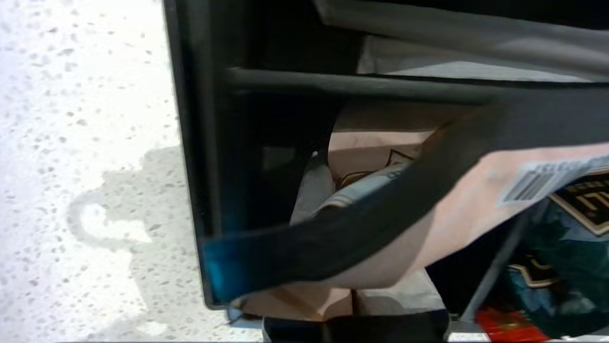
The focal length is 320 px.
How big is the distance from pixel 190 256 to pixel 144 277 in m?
0.032

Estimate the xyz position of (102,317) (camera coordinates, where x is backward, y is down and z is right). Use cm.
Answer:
(-19.6, 9.1, -12.5)

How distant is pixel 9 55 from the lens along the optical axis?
0.154 meters

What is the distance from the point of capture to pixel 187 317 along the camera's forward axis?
0.200 meters

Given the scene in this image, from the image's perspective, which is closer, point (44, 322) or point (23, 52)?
point (23, 52)

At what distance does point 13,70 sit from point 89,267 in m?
0.110

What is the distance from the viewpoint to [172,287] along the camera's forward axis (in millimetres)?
194

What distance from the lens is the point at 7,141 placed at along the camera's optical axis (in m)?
0.163

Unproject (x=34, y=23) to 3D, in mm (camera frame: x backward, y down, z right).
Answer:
(-151, -69, -127)

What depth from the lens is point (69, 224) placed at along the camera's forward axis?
178 millimetres

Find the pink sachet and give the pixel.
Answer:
(453,214)

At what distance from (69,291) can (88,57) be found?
0.448 ft

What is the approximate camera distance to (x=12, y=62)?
0.155 meters

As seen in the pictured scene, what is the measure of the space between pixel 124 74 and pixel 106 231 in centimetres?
8.8

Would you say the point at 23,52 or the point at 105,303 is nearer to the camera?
the point at 23,52

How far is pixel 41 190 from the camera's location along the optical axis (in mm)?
172

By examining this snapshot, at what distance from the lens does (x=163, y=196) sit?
17.8 cm
